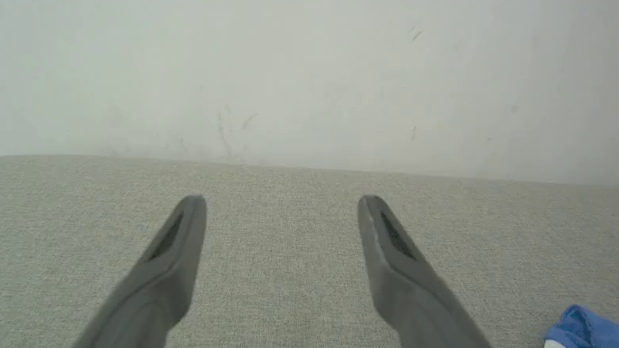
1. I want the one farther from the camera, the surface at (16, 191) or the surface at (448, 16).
The surface at (448, 16)
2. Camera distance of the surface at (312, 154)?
55.7 cm
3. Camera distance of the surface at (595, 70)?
49.7 cm
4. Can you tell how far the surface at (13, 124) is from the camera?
52.0 cm
